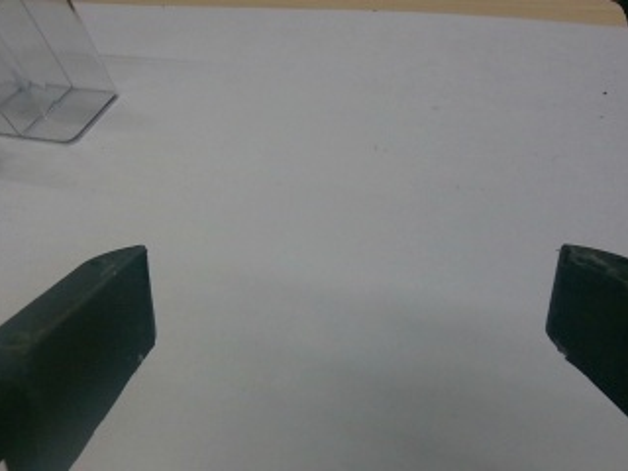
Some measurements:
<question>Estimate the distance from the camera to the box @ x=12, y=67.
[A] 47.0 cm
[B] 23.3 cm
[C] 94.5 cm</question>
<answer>B</answer>
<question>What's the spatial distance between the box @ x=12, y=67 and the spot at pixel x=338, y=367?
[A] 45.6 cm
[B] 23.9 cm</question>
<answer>B</answer>
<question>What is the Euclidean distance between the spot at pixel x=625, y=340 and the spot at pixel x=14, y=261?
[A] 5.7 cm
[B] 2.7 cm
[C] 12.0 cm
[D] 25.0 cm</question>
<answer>D</answer>
